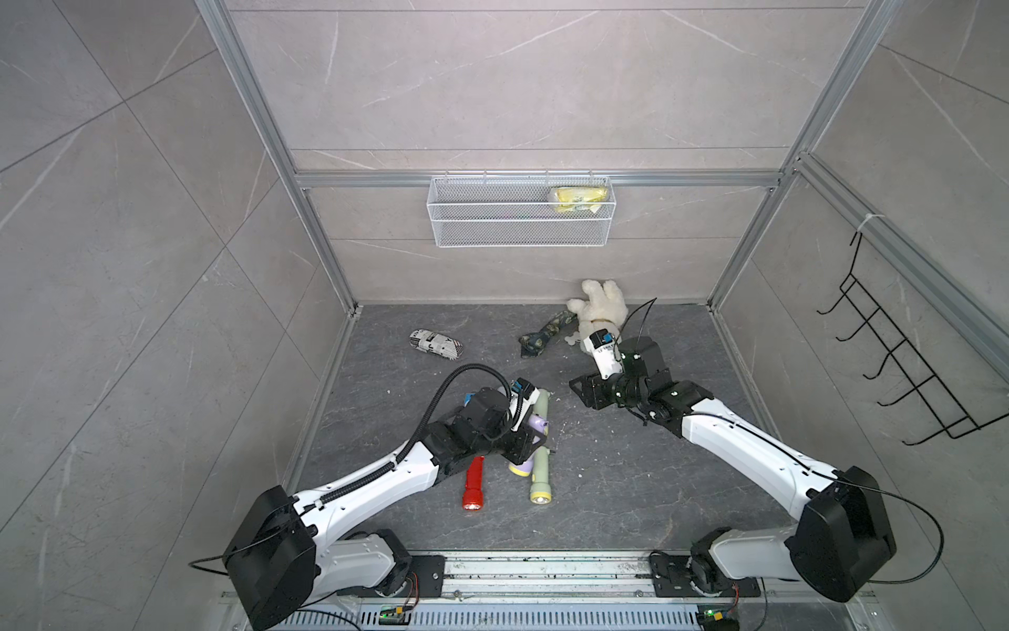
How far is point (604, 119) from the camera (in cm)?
84.5
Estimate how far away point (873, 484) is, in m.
0.43
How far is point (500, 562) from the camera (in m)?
0.78
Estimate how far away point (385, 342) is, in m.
1.14
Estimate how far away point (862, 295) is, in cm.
75.4
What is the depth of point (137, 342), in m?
0.57
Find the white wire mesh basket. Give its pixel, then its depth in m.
(547, 212), 0.913 m
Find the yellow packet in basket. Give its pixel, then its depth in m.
(572, 198), 0.863 m
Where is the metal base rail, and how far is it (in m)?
(485, 591), 0.744 m
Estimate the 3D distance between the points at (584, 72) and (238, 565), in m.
0.97
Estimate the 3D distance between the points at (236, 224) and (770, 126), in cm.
116.9
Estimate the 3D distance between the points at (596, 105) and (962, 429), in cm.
84.6
